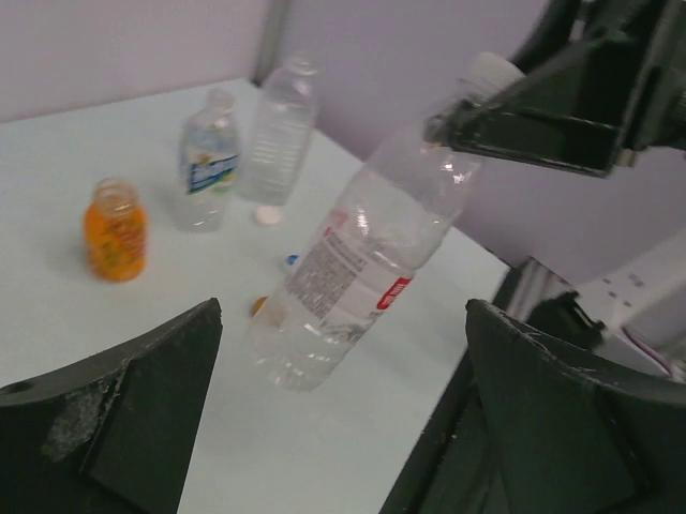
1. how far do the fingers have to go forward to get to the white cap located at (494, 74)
approximately 5.1 inches
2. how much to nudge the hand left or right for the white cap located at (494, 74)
right: 3.1 inches
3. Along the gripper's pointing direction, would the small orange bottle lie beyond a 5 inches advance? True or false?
true
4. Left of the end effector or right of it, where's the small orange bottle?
left
